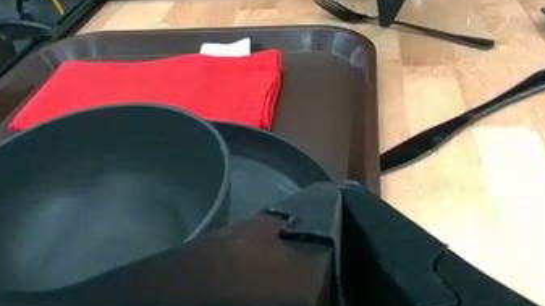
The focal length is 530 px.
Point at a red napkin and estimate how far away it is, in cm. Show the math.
Position in the image: (223, 88)
Endpoints: (37, 91), (278, 89)
Apparent size = sqrt((278 - 37)^2 + (91 - 89)^2) = 241 px
True size: about 22.8 cm
Distance from the camera = focal length * true size / apparent size = 530 * 22.8 / 241 = 50.1 cm
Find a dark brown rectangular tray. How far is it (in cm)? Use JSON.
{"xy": [327, 119], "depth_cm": 43.3}
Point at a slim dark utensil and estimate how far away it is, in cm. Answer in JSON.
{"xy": [421, 144], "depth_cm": 39.3}
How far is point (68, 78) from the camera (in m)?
0.506
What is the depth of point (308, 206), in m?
0.087
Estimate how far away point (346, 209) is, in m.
0.090
